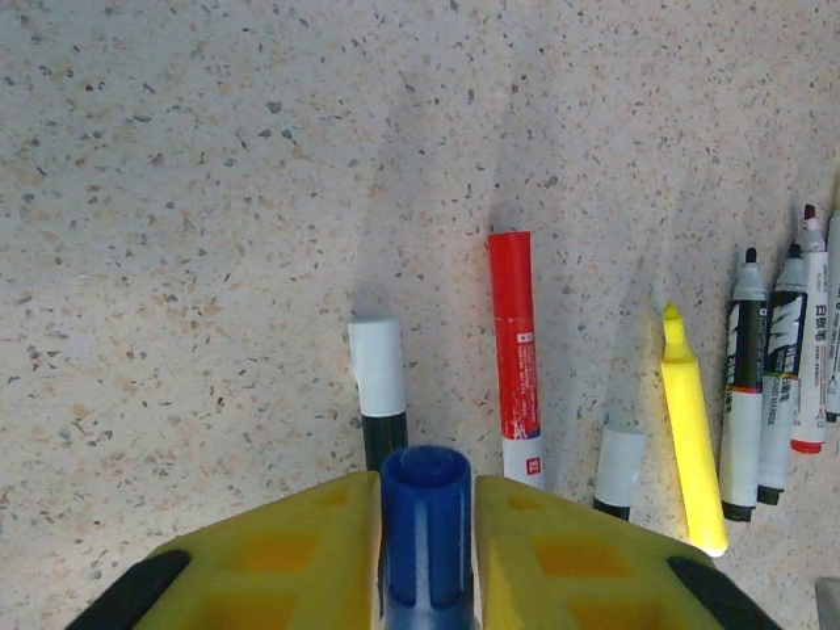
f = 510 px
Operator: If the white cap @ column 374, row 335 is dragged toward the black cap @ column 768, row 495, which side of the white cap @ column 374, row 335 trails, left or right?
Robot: left
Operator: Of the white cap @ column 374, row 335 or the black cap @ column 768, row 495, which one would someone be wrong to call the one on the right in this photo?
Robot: the white cap
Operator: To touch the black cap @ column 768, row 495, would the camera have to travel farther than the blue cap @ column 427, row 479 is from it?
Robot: yes
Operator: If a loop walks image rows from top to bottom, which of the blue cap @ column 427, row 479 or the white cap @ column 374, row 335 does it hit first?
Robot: the white cap
